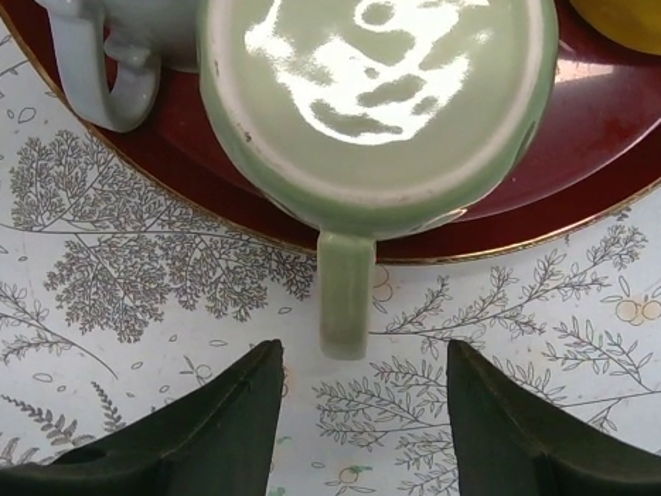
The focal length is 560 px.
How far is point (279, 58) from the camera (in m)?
0.116
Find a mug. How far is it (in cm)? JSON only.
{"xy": [378, 68], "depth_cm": 11.6}
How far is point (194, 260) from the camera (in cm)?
23.0
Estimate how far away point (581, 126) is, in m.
0.206
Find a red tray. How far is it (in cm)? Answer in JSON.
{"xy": [630, 115], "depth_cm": 20.4}
